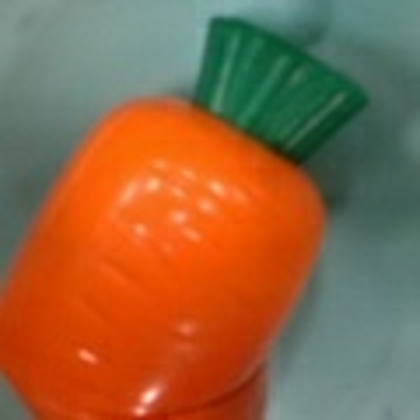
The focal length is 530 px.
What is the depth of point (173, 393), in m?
0.063
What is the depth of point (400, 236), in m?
0.097
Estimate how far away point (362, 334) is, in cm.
10.0
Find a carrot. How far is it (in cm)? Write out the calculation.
Location: (159, 278)
Edges: (54, 190), (305, 277)
Size in pixels = √((305 − 54)² + (277 − 190)²) = 266 px
True size ≈ 3.2 cm
Depth = focal length × true size ÷ size in pixels = 530 × 3.2 ÷ 266 = 6.4 cm
